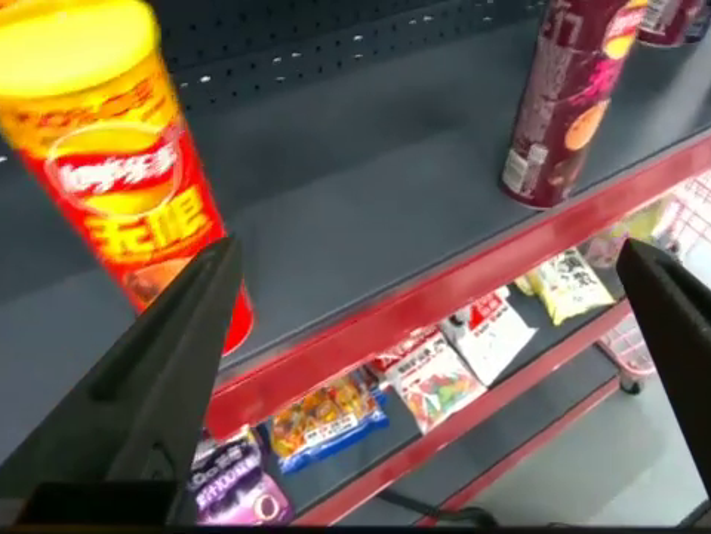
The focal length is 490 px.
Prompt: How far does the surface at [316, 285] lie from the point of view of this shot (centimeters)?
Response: about 36.9 centimeters

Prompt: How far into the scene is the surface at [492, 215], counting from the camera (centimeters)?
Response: about 41.2 centimeters

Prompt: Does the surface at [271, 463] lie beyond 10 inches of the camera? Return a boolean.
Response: true

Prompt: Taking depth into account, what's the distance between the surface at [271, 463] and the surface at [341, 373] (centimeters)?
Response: about 37.8 centimeters

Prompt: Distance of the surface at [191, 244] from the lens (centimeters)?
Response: about 26.1 centimeters

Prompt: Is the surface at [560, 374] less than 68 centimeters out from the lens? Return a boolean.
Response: false

